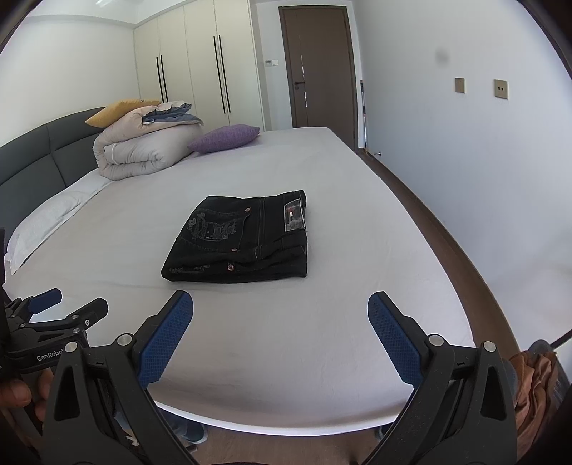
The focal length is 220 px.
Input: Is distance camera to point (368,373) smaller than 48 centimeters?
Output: Yes.
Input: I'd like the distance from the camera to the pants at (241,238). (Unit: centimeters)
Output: 43.1
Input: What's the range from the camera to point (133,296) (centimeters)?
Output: 34.9
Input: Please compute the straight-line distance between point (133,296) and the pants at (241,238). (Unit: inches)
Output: 9.8
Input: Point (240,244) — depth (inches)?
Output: 16.3
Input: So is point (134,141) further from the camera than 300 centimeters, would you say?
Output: No.
